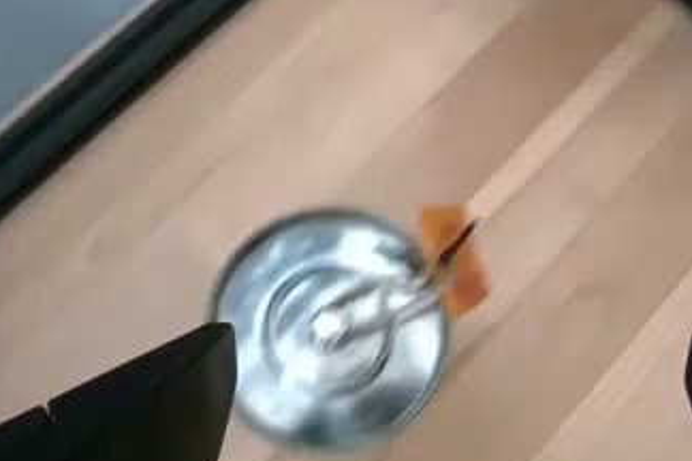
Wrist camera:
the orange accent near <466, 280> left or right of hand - Right.
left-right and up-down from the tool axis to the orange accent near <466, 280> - Right by 0.5 inches, down by 1.3 inches.
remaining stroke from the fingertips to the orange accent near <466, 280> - 4.2 inches.
